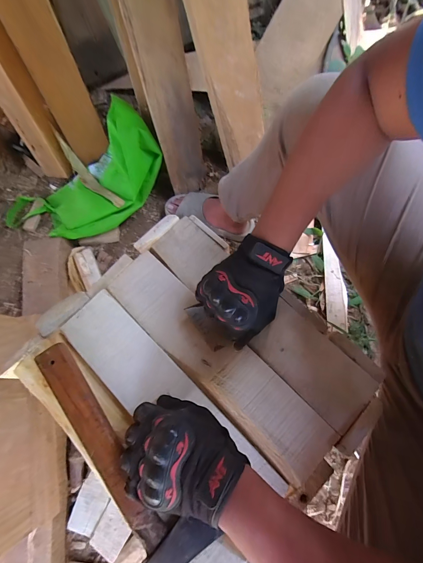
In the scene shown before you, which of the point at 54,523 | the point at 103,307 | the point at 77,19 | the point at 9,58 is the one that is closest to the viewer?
the point at 103,307

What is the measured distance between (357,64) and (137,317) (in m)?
0.442

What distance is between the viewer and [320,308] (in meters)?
0.767

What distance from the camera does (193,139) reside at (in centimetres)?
88.7

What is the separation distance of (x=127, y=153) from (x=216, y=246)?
0.563m

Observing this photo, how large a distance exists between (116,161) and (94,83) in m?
0.540

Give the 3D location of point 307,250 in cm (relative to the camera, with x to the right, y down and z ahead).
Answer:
(29.7, -9.5, 82.9)

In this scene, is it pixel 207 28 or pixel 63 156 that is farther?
pixel 63 156

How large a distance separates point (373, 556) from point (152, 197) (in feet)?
3.218

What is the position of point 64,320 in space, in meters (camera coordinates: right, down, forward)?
(-0.224, 0.060, 0.455)

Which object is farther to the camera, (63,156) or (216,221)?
(63,156)

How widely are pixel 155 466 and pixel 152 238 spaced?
0.329m

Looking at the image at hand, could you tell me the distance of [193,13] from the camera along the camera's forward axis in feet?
1.981

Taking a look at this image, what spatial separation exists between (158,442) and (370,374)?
11.56 inches

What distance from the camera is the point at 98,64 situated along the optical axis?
109.5 cm

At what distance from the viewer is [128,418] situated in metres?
0.410

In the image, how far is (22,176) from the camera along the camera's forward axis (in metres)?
1.080

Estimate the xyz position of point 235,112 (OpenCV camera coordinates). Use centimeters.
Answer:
(6.6, -43.9, 72.0)

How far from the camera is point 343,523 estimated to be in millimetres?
345

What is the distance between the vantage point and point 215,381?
0.402m

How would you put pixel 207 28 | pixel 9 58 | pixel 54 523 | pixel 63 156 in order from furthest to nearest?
pixel 63 156 → pixel 9 58 → pixel 54 523 → pixel 207 28

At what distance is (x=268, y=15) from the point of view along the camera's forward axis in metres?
1.025

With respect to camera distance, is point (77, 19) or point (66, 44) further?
point (77, 19)
